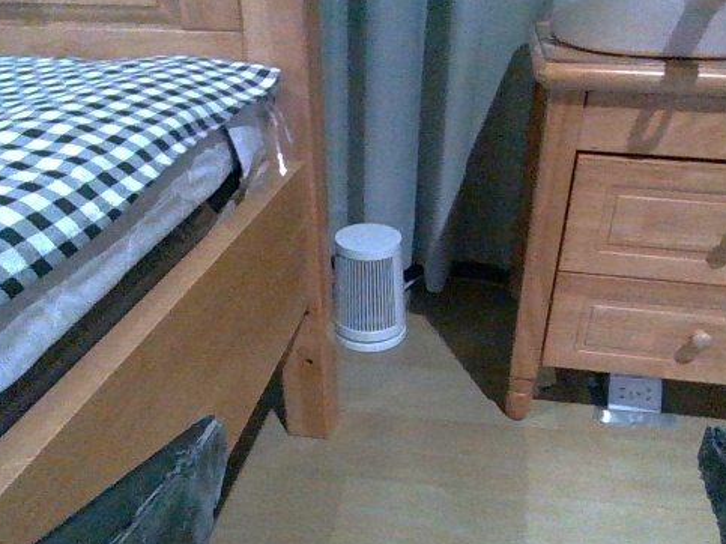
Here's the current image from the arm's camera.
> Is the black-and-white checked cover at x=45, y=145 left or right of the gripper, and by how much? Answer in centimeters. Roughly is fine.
left by 20
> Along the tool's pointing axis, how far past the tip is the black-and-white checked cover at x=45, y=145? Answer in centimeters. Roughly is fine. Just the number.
25
